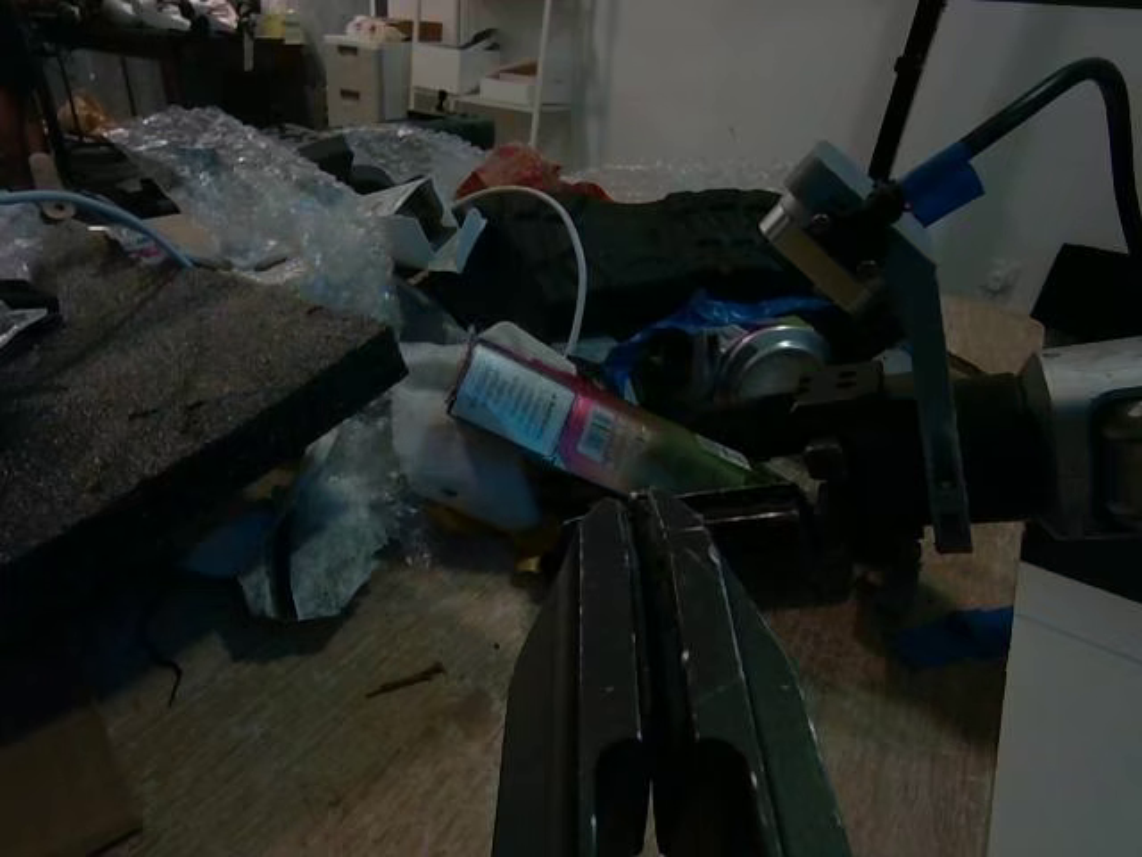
What would you say the width of the blue tape strip at pixel <941, 186> is? Reply in plain English. -> Around 1.9 cm across.
I'd like the distance from the camera to the blue tape strip at pixel <941, 186>. Reply in plain English. -> 20.4 cm, roughly.
